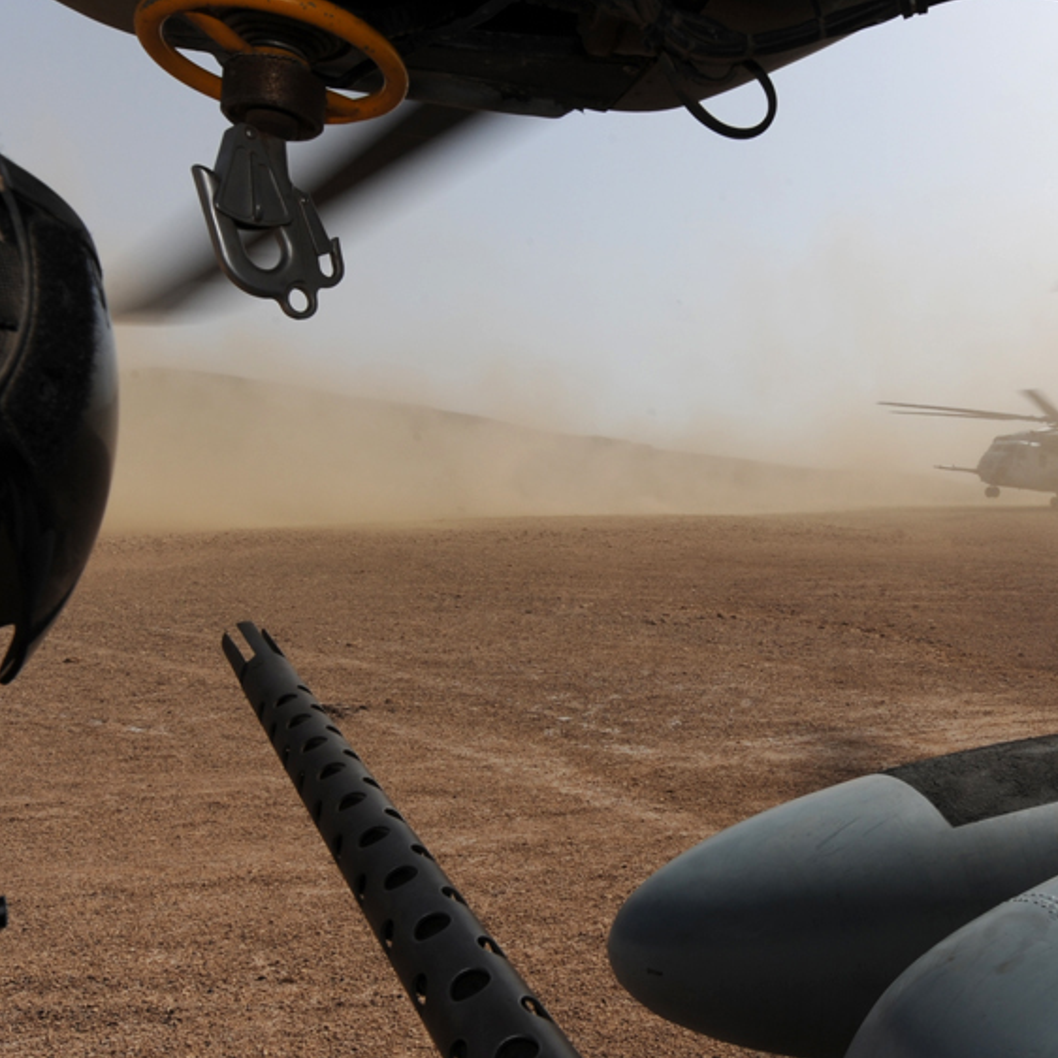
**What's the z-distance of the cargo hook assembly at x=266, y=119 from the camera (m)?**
1.45

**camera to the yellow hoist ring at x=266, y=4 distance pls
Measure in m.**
1.40

